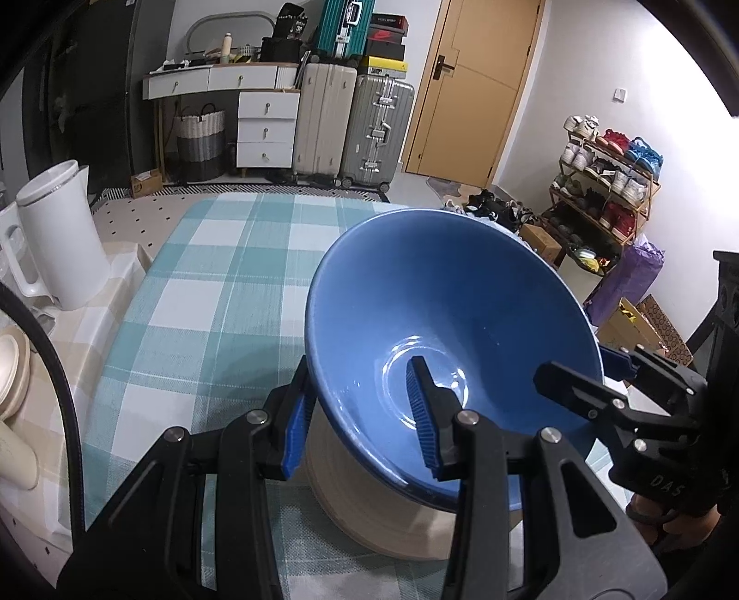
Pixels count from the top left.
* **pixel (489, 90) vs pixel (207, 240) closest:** Pixel (207, 240)
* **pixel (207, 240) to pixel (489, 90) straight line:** 247.5 centimetres
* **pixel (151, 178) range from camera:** 125.7 centimetres
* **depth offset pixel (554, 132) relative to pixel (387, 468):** 154.6 centimetres
